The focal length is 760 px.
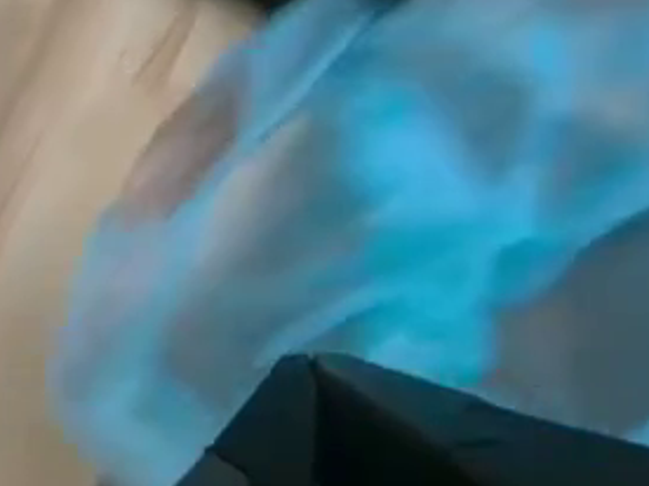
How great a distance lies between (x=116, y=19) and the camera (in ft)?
1.580

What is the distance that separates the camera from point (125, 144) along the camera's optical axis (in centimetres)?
44.8

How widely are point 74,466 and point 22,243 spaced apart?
11.9 centimetres

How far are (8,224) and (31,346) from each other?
0.068 m

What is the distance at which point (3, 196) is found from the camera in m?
0.391

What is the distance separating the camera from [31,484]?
343 millimetres

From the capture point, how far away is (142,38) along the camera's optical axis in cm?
48.8

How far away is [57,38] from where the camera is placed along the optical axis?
1.476 feet

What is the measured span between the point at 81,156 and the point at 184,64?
0.356 ft

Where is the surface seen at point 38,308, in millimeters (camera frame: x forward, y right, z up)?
(378, -148, -34)

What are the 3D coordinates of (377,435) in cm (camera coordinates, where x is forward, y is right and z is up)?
(7.9, 0.5, -2.0)

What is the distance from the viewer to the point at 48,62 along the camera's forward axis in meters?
0.440

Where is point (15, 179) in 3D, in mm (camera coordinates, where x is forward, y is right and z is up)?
(399, -169, 35)

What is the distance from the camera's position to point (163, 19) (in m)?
0.505

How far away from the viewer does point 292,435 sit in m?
0.078
